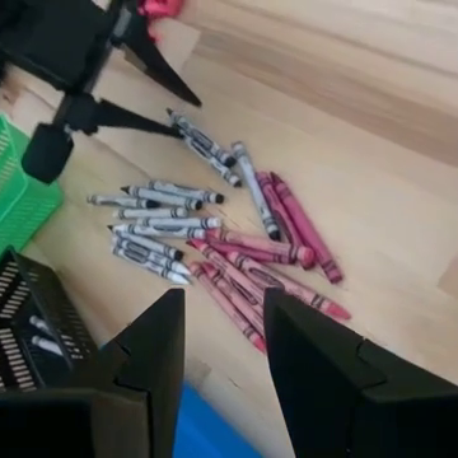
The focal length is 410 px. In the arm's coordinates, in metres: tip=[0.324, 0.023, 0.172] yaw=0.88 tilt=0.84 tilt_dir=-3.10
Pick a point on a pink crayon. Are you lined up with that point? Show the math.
Pink crayon: at (307, 229)
Going straight down, the gripper lands at: (381, 317)
Error right in the image ≈ -0.040 m
Error up in the image ≈ 0.059 m
Image right, in the arm's axes = (cos(yaw), sin(yaw)) = (cos(0.88), sin(0.88)) = (0.637, 0.771)
Image up, in the arm's axes = (-sin(yaw), cos(yaw)) = (-0.771, 0.637)
Move = error right × image right + error up × image up = -0.040 × (0.637, 0.771) + 0.059 × (-0.771, 0.637) = (-0.071, 0.007) m
New position = tip + move = (0.324, 0.023) + (-0.071, 0.007) = (0.253, 0.030) m
Length of the move = √((-0.071)² + 0.007²) = 0.071 m
Lined up (within 0.02 m)? 0.071 ≥ 0.02, so no
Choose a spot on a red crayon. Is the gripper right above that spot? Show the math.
Red crayon: at (289, 253)
Going straight down, the gripper lands at: (381, 317)
Error right in the image ≈ -0.051 m
Error up in the image ≈ 0.042 m
Image right, in the arm's axes = (cos(yaw), sin(yaw)) = (cos(0.88), sin(0.88)) = (0.637, 0.771)
Image up, in the arm's axes = (-sin(yaw), cos(yaw)) = (-0.771, 0.637)
Move = error right × image right + error up × image up = -0.051 × (0.637, 0.771) + 0.042 × (-0.771, 0.637) = (-0.065, -0.013) m
New position = tip + move = (0.324, 0.023) + (-0.065, -0.013) = (0.259, 0.010) m
Length of the move = √((-0.065)² + (-0.013)²) = 0.066 m
Lined up (within 0.02 m)? 0.066 ≥ 0.02, so no
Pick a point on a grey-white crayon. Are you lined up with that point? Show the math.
Grey-white crayon: at (241, 153)
Going straight down, the gripper lands at: (381, 317)
Error right in the image ≈ -0.088 m
Error up in the image ≈ 0.127 m
Image right, in the arm's axes = (cos(yaw), sin(yaw)) = (cos(0.88), sin(0.88)) = (0.637, 0.771)
Image up, in the arm's axes = (-sin(yaw), cos(yaw)) = (-0.771, 0.637)
Move = error right × image right + error up × image up = -0.088 × (0.637, 0.771) + 0.127 × (-0.771, 0.637) = (-0.154, 0.013) m
New position = tip + move = (0.324, 0.023) + (-0.154, 0.013) = (0.170, 0.036) m
Length of the move = √((-0.154)² + 0.013²) = 0.155 m
Lined up (within 0.02 m)? 0.155 ≥ 0.02, so no
